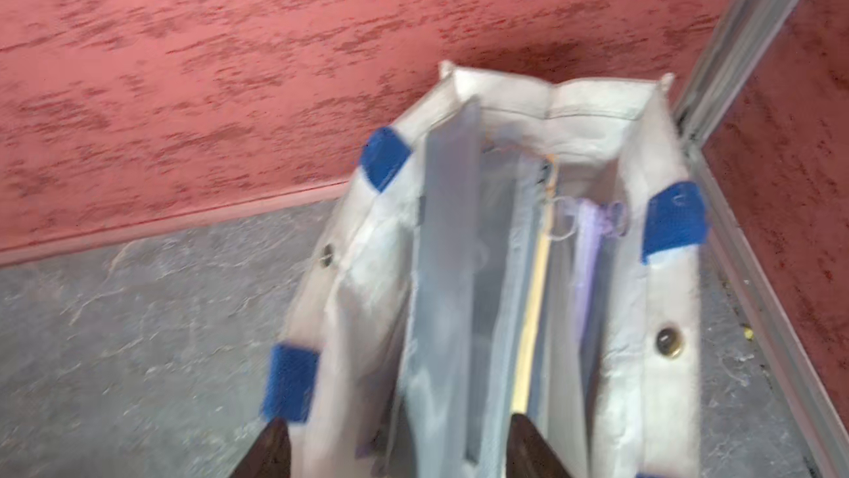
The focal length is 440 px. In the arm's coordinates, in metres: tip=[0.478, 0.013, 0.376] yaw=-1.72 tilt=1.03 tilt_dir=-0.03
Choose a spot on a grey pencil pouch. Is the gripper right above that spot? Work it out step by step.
Grey pencil pouch: pixel (441, 285)
Where the gripper would land: (455, 472)
Error right in the image ≈ 0.000 m
Error up in the image ≈ 0.097 m
Image right, in the arm's axes = (cos(yaw), sin(yaw)) = (cos(-1.72), sin(-1.72)) = (-0.149, -0.989)
Image up, in the arm's axes = (-sin(yaw), cos(yaw)) = (0.989, -0.149)
Move = error right × image right + error up × image up = 0.000 × (-0.149, -0.989) + 0.097 × (0.989, -0.149) = (0.096, -0.014) m
Goal = tip + move = (0.478, 0.013) + (0.096, -0.014) = (0.574, -0.001) m
Length of the move = √(0.096² + (-0.014)²) = 0.097 m
Lined up (within 0.02 m)? 0.097 ≥ 0.02, so no
